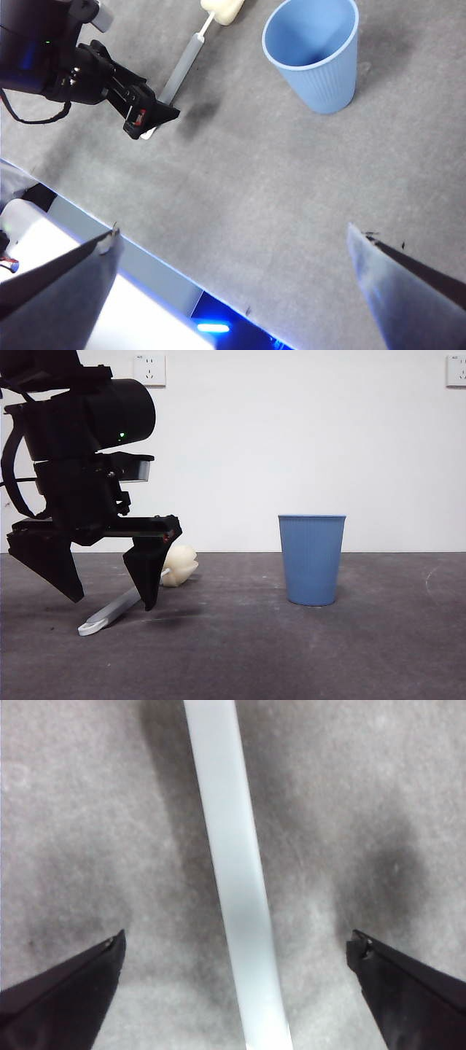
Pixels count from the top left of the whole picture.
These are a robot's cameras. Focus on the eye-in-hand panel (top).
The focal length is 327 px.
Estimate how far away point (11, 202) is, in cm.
54.7
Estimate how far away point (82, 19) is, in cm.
30.7
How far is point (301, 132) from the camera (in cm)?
37.5
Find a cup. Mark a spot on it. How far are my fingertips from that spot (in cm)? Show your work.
Where the fingertips would meet: at (238, 237), depth ~ 13.4 cm
Cup: at (315, 53), depth ~ 35.3 cm
Ahead = object depth - fingertip depth = 35.3 - 13.4 = 21.9 cm
Right of the fingertips ~ 8.2 cm
Down from the fingertips ~ -15.4 cm
Distance = sqrt(ahead**2 + right**2 + down**2) = sqrt(21.9**2 + 8.2**2 + (-15.4)**2) = 28.0 cm
